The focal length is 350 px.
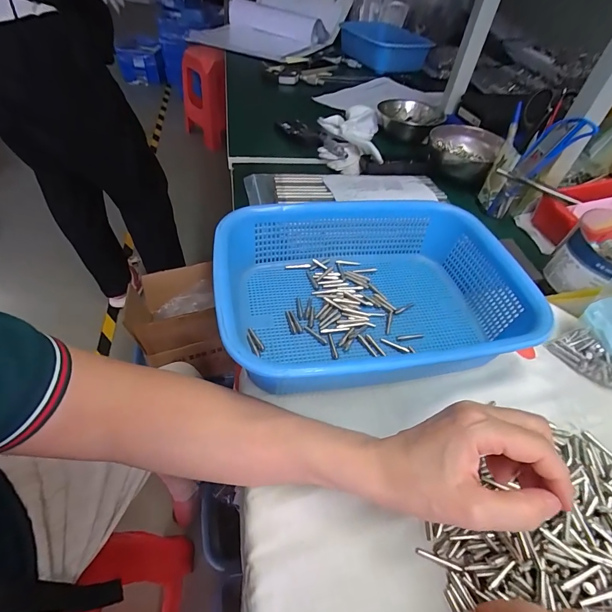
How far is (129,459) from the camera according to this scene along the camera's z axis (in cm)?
25.1

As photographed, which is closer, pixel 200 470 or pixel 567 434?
pixel 200 470

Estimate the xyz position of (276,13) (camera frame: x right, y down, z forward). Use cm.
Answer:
(-9.6, -94.2, 113.2)

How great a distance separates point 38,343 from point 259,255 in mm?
228

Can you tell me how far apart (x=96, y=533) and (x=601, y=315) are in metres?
0.62

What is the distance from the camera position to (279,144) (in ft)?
2.15

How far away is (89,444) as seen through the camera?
242mm

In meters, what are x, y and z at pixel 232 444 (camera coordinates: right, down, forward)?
(-0.050, 0.094, 0.238)

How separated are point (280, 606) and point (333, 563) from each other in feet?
0.13

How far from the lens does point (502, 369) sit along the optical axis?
344mm

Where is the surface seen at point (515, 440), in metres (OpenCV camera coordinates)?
(0.116, 0.075, 0.195)

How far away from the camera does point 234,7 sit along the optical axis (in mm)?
1068

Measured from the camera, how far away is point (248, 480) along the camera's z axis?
0.819ft

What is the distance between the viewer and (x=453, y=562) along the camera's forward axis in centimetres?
23.5

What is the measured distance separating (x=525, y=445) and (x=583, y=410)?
0.19 m

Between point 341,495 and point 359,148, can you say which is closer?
point 341,495

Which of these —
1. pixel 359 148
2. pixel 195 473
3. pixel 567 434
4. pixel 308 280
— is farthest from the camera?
pixel 359 148

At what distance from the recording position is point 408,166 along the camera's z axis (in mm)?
571

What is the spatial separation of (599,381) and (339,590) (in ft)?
1.02

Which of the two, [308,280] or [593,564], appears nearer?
[593,564]

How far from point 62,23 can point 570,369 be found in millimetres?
1032

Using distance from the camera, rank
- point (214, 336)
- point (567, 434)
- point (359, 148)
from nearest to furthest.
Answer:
point (567, 434) < point (359, 148) < point (214, 336)

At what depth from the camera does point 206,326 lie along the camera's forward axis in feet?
2.48
